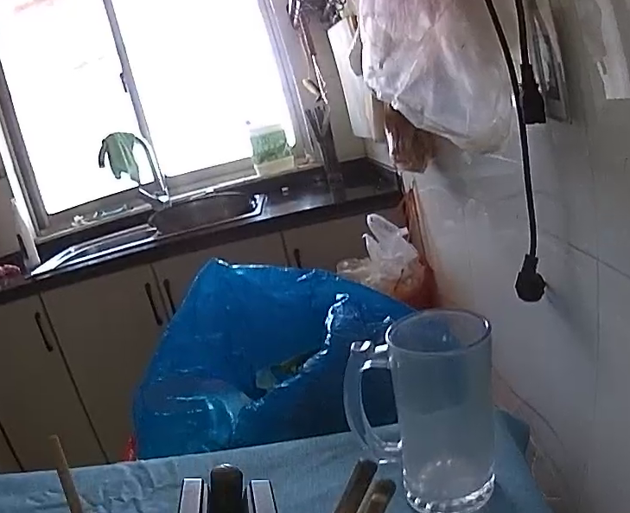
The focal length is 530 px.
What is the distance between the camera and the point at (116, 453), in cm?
156.7 cm
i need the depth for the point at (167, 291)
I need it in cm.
143.8 cm
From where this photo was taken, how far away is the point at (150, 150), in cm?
193.0 cm
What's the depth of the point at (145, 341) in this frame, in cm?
146.8 cm
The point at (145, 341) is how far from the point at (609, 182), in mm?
1334 mm
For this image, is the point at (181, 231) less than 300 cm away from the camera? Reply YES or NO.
YES
